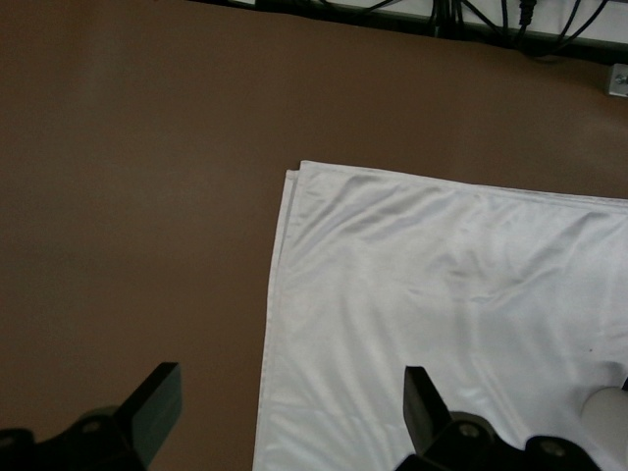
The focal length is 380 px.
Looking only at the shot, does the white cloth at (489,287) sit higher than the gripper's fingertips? yes
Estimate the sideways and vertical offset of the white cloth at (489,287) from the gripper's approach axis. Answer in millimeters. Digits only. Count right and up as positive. (+242, -32)
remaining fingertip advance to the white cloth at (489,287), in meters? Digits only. 0.347
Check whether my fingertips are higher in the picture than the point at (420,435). yes
